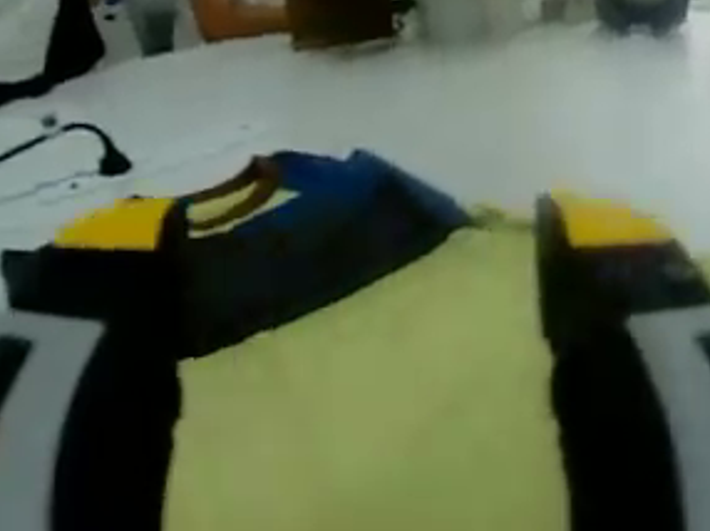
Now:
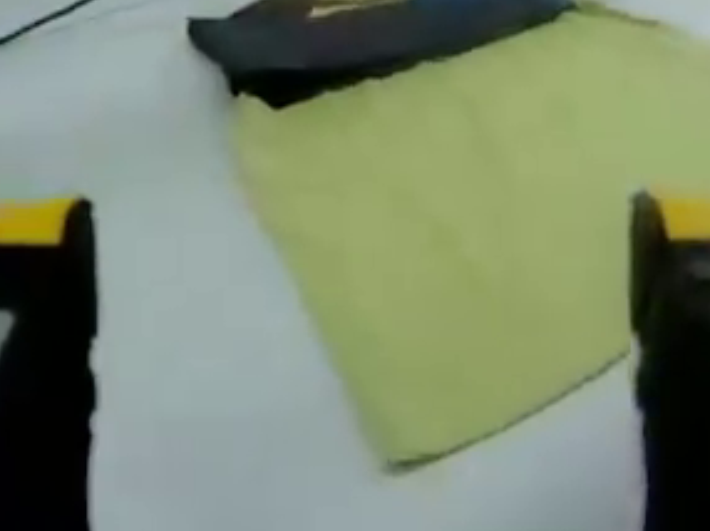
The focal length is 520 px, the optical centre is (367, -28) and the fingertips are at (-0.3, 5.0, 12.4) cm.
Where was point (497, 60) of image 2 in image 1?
[377, 309]
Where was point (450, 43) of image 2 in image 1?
[314, 286]
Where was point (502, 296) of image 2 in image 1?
out of view
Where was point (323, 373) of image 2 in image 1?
out of view
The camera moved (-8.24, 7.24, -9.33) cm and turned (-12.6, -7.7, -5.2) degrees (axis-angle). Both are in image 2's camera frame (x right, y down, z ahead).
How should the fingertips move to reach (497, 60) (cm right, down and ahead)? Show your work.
Match in image 1: (377, 309)
Lens distortion: too large to triangulate
Depth: about 36.4 cm
Right of the camera: about 9.4 cm
Down from the camera: about 6.4 cm
Offset = (right, down, depth) - fingertips = (9.4, 6.4, 36.4) - (-0.3, 5.0, 12.4) = (9.7, 1.4, 24.0) cm
Between the fingers? no
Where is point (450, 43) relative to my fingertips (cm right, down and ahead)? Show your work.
Match in image 1: (314, 286)
Lens distortion: too large to triangulate
Depth: about 38.3 cm
Right of the camera = (x - centre x) * depth / focal length = (450 - 367) * 38.3 / 520 = 6.1 cm
Down from the camera = (y - centre y) * depth / focal length = (43 - (-28)) * 38.3 / 520 = 5.2 cm
Offset = (right, down, depth) - fingertips = (6.1, 5.2, 38.3) - (-0.3, 5.0, 12.4) = (6.4, 0.2, 25.9) cm
Between the fingers? no
